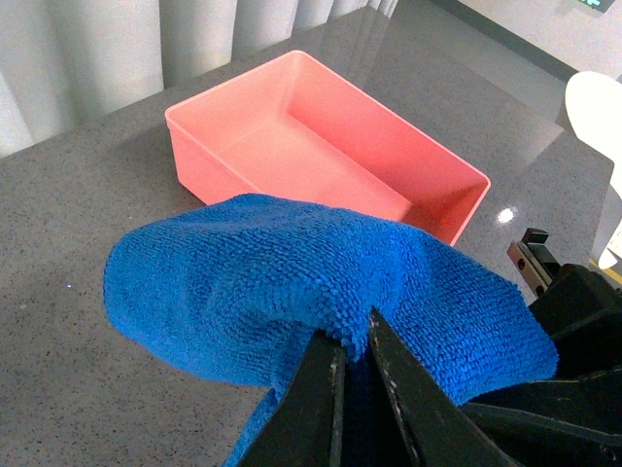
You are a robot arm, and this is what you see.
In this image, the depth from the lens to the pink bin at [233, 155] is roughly 541 millimeters.
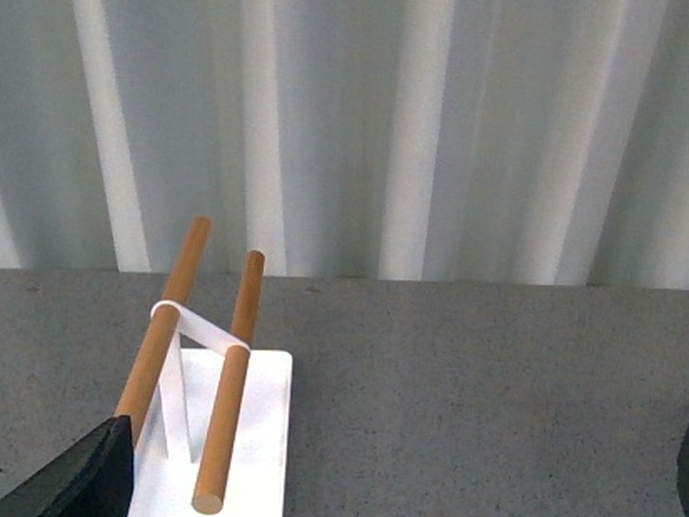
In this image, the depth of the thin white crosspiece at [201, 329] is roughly 398 millimeters.
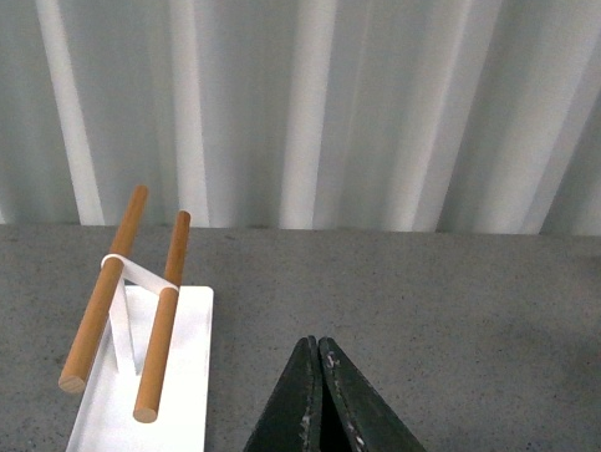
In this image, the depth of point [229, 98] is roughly 594 millimeters.
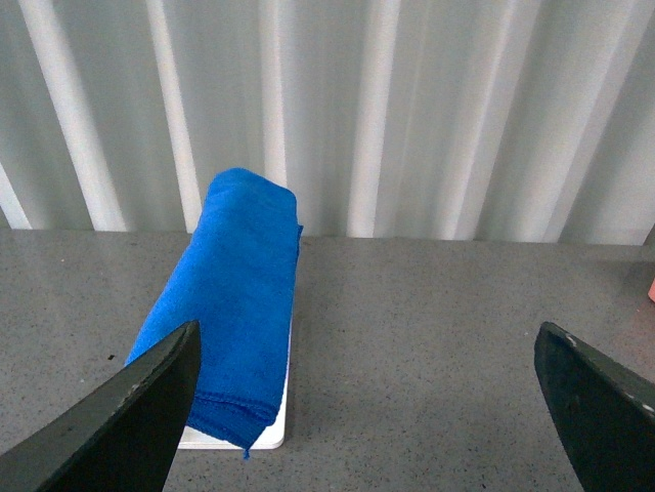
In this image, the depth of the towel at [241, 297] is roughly 332 millimeters.
